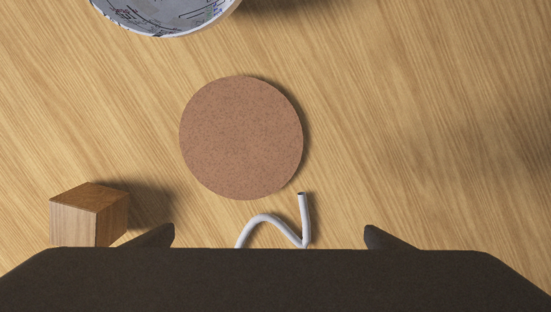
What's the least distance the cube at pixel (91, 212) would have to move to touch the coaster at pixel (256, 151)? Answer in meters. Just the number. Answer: 0.059
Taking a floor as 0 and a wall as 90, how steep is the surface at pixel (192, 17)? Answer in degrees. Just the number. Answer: 48
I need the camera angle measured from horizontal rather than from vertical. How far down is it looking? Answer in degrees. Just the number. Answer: 74
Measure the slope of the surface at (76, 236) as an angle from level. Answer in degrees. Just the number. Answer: 0
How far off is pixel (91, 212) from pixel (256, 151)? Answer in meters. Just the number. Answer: 0.123
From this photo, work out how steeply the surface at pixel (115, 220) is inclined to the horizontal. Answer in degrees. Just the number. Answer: 90
